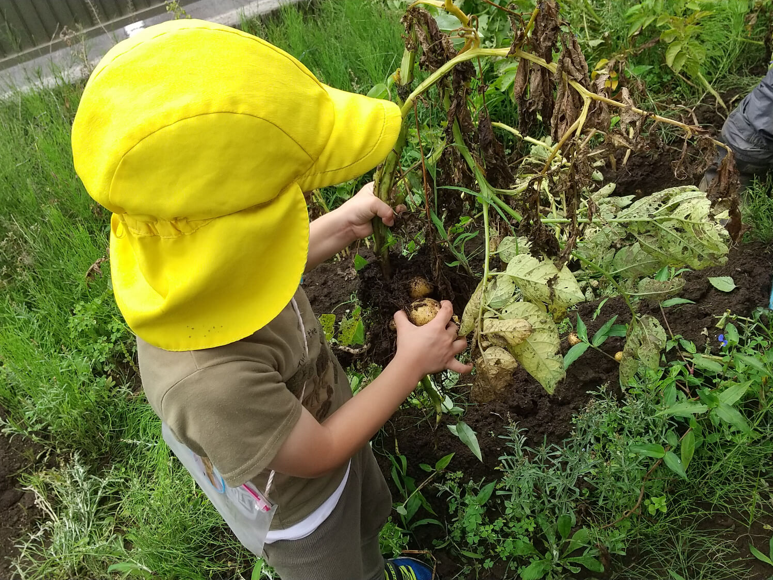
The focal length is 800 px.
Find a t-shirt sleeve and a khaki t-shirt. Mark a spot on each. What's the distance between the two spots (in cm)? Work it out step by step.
T-shirt sleeve: pixel (233, 416), depth ~ 75.9 cm
Khaki t-shirt: pixel (252, 403), depth ~ 76.4 cm
Gap in the image plane ~ 2.0 cm
Depth gap = 76.4 - 75.9 = 0.5 cm
Distance = sqrt(gap in the image plane**2 + depth gap**2) = sqrt(2.0**2 + 0.5**2) = 2.1 cm
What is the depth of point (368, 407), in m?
0.857
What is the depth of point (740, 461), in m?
1.070
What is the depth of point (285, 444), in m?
0.794
